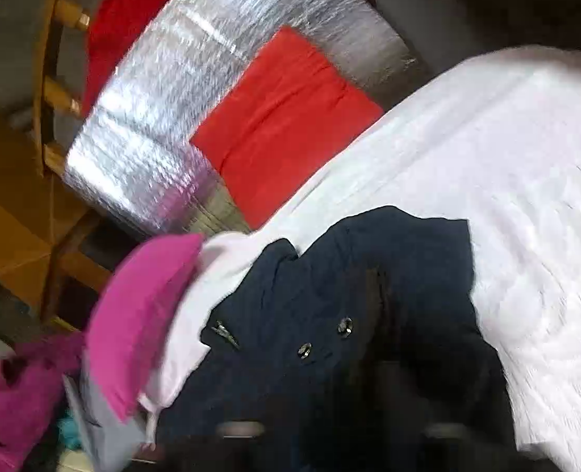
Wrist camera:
what depth is the spot at (487, 376) at
In inches, please. A rough figure will do.
=> 5
How much distance lies between the spot at (306, 168) and the spot at (321, 64), point to point? In inches, please. A rough figure will do.
=> 11
How far from the camera would you say the spot at (306, 168) is? In inches, please. A rough figure will do.
=> 26
What's the distance from my viewpoint to the spot at (519, 262)? In inches, please. A rough figure will do.
=> 6
The spot at (328, 100) is how far from the camera? In inches, please. A rough figure will do.
=> 26
Out of the spot at (321, 64) and the spot at (578, 257), which is closer in?
=> spot at (578, 257)
what depth is the spot at (498, 435) at
In inches, please. A rough figure will do.
=> 4
